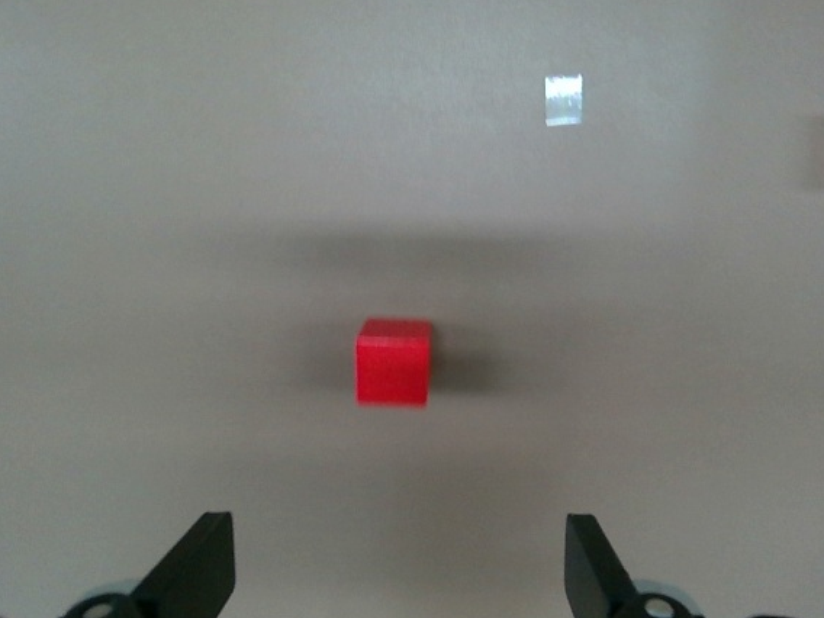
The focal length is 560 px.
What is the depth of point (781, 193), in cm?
37.5
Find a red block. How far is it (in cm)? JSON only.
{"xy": [396, 361], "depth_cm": 36.4}
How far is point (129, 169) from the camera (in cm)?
38.6
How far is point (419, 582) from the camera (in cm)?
46.5
